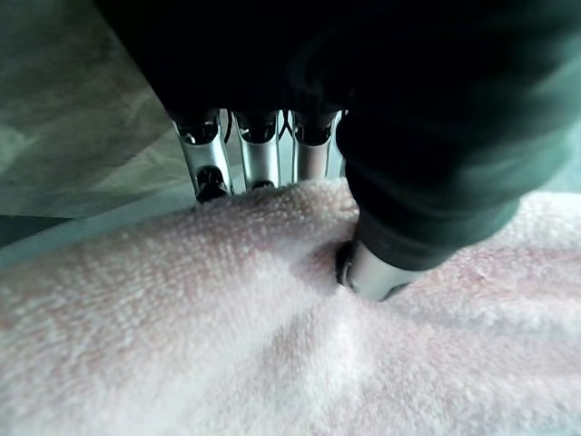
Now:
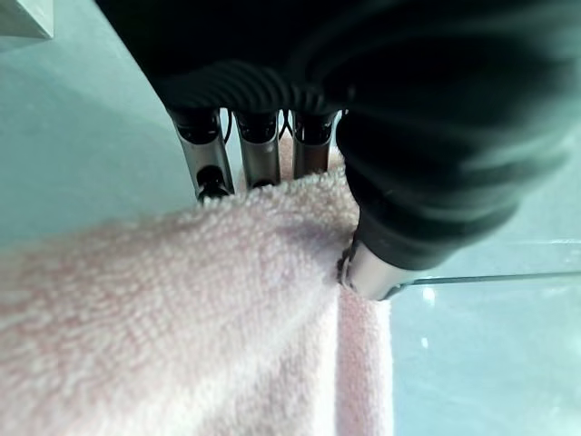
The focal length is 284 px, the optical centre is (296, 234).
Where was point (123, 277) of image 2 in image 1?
moved
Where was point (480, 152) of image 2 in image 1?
on the gripper
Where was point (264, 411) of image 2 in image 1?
out of view
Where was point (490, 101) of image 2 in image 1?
on the gripper
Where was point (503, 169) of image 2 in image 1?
on the gripper
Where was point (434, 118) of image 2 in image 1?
on the gripper
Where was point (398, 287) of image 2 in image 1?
on the gripper
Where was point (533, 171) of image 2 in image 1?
on the gripper
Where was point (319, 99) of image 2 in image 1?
on the gripper
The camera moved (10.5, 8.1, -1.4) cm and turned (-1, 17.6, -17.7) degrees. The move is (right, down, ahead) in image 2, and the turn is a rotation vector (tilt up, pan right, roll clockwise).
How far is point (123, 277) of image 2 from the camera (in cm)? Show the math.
In image 1: it moved, so can't triangulate
Depth by eye ≈ 10.4 cm
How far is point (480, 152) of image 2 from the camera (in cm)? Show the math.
In image 1: it moves with the camera, so can't triangulate
Depth by eye ≈ 5.2 cm
